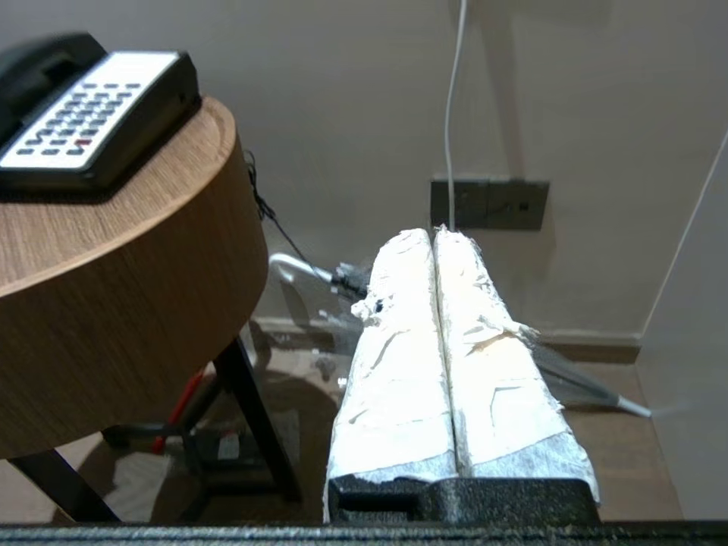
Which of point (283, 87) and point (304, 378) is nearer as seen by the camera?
point (283, 87)

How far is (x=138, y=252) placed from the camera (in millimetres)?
355

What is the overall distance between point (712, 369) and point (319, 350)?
2.270 feet

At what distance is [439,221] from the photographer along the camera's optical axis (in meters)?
0.802

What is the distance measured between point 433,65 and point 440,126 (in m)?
0.085

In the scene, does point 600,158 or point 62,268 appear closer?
point 62,268

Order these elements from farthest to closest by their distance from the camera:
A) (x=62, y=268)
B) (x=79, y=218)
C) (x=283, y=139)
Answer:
(x=283, y=139) > (x=79, y=218) > (x=62, y=268)

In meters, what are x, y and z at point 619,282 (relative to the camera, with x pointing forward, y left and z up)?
(0.827, -0.447, -0.017)

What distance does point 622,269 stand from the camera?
2.640ft

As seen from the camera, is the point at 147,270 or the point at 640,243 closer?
the point at 147,270

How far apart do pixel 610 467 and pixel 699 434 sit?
16.9 cm

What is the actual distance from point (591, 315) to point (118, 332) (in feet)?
2.623

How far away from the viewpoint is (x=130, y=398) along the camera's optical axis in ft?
1.344

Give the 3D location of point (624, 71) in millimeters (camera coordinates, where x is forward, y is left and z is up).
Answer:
(594, -328, 253)

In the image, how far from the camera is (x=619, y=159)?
672 millimetres

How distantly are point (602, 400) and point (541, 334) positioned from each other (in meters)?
0.164

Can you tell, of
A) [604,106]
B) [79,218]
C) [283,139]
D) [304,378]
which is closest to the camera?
[79,218]

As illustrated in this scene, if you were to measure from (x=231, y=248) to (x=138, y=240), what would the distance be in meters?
0.102

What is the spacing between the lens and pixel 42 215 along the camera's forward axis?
39.5cm

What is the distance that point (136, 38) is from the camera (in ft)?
2.140

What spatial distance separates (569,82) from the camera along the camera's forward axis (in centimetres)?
61.2

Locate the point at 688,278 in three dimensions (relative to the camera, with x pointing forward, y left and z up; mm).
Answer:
(724, -502, -9)

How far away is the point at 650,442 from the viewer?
32.07 inches
